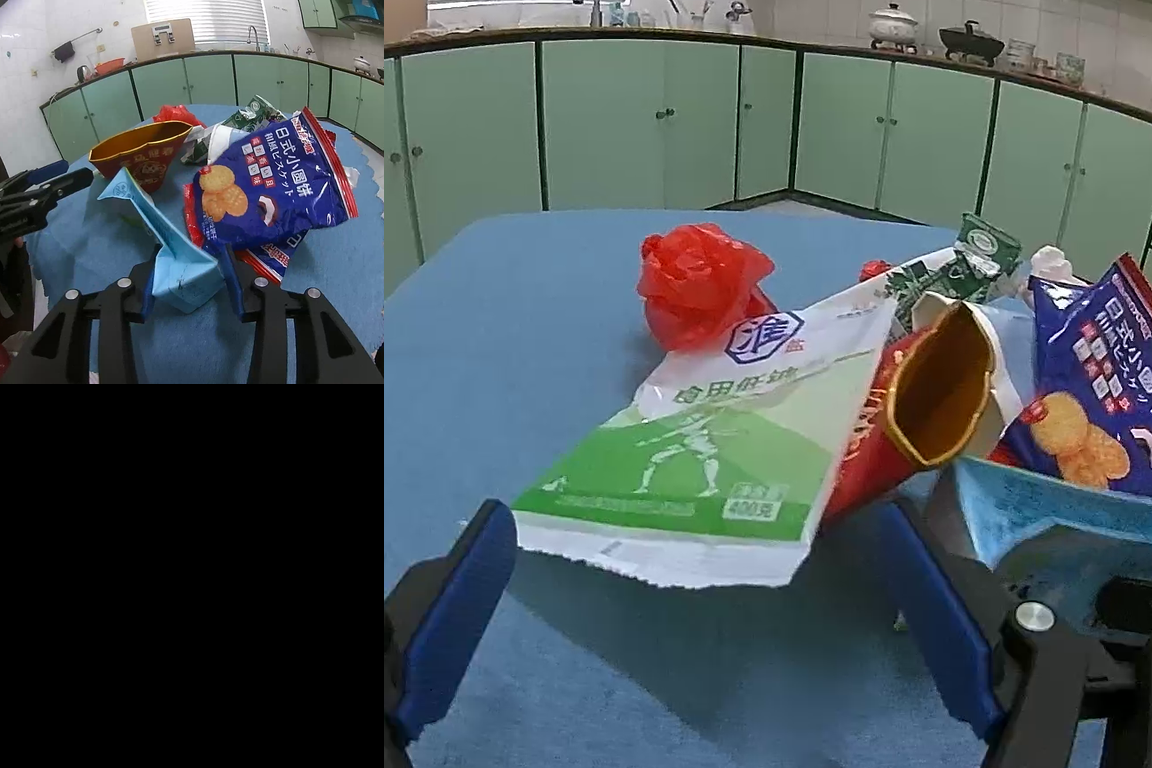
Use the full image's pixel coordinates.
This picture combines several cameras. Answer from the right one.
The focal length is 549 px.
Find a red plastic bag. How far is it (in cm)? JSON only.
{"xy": [695, 289], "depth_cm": 24.4}
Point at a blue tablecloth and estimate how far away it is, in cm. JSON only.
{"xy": [536, 355], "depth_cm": 29.1}
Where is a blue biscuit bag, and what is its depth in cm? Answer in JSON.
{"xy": [1112, 382], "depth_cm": 17.8}
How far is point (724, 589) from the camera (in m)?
0.168
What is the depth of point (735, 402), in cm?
19.4
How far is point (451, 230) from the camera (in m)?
1.412
